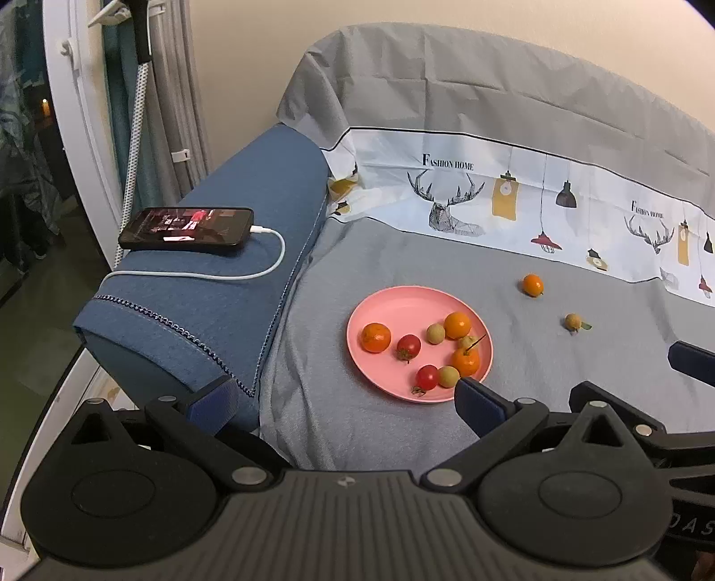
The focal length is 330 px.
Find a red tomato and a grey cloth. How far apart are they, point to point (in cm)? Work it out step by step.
Red tomato: pixel (408, 346), depth ≈ 41.4 cm
Grey cloth: pixel (324, 414), depth ≈ 36.9 cm
Difference in the image plane ≈ 12.8 cm
Depth difference = 41.4 - 36.9 = 4.5 cm
Straight-line distance = √(difference in the image plane² + depth difference²) = √(12.8² + 4.5²) = 13.6 cm
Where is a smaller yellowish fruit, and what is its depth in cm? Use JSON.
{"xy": [435, 331], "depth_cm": 44.0}
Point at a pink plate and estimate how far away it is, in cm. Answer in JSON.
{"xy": [408, 309], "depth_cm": 48.7}
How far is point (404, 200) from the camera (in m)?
0.735
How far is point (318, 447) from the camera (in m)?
0.330
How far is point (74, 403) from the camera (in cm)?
75.7
